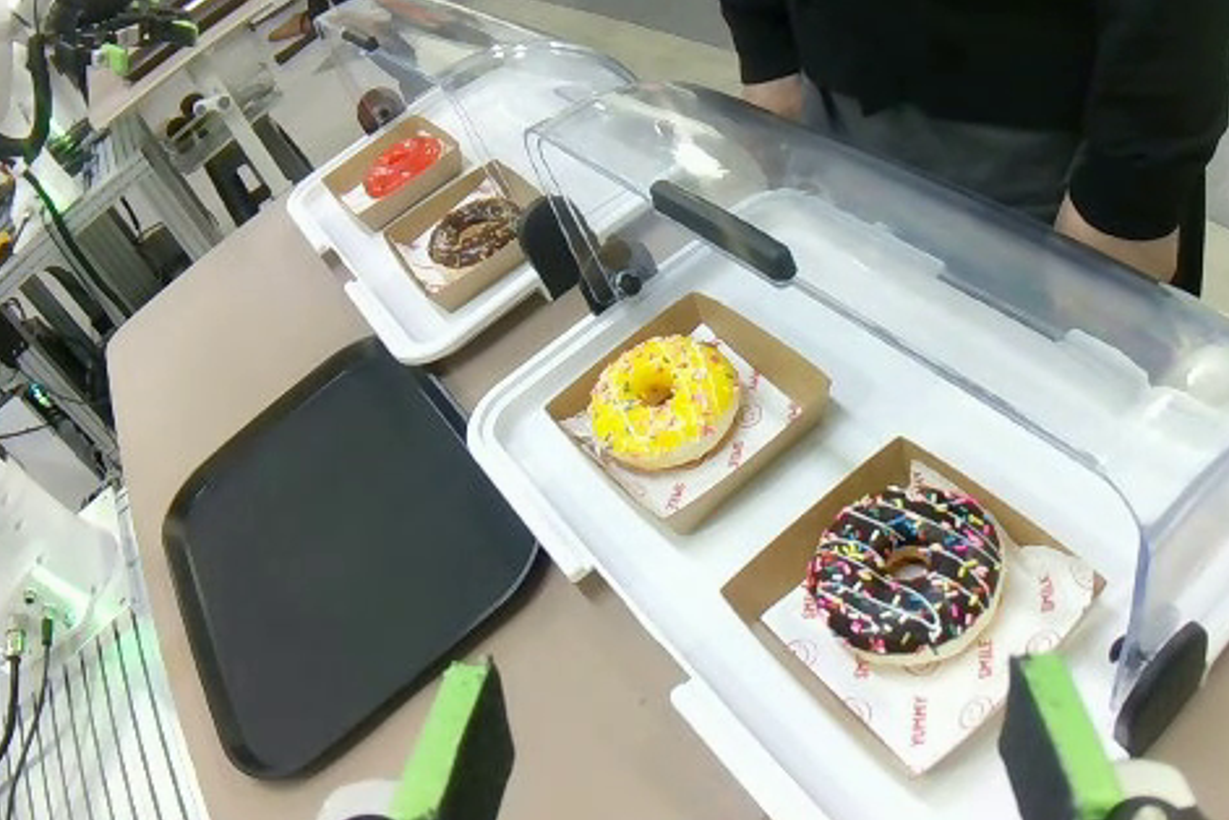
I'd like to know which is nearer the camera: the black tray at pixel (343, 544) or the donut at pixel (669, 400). I'd say the donut.
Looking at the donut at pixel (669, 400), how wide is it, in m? roughly 0.092 m
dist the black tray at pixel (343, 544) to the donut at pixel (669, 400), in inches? It comes to 11.4 in.
